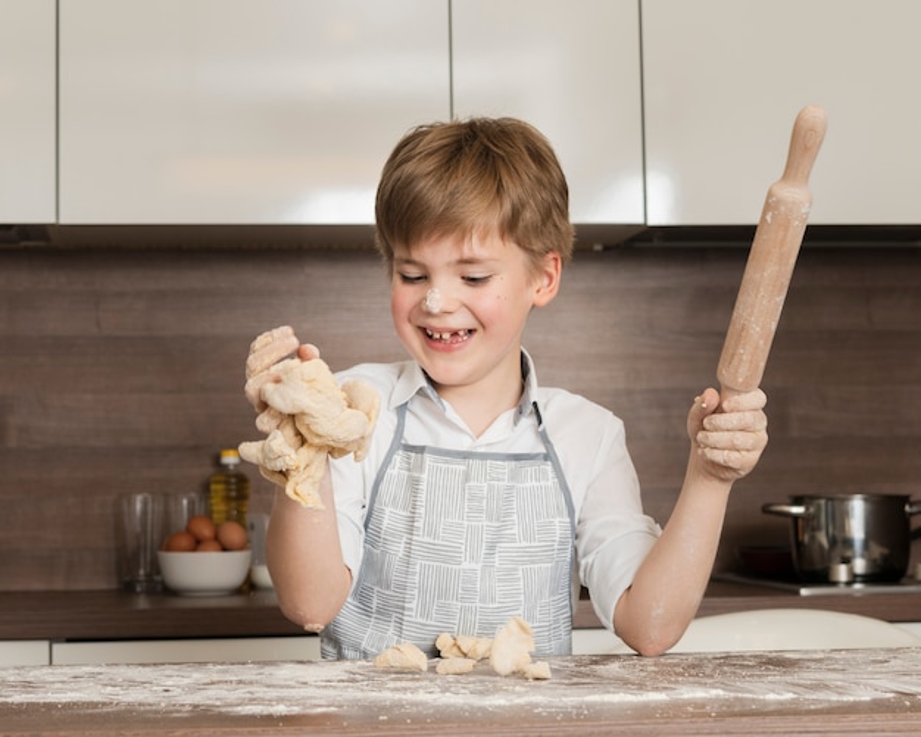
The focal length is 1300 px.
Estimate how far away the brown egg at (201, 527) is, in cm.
212.5
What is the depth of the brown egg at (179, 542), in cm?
209.6
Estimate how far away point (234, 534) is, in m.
2.10
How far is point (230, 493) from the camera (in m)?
2.28
